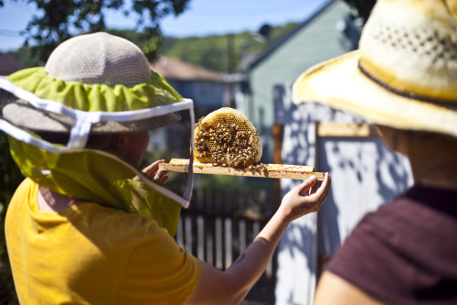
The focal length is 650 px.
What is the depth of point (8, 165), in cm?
224.4
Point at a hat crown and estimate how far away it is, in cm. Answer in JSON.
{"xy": [99, 60], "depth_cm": 127.9}
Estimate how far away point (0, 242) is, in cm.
230.0
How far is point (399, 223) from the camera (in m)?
1.10
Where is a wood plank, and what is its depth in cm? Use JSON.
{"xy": [243, 171], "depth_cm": 168.6}
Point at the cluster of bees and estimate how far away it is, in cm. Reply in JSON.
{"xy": [227, 141], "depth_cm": 178.3}
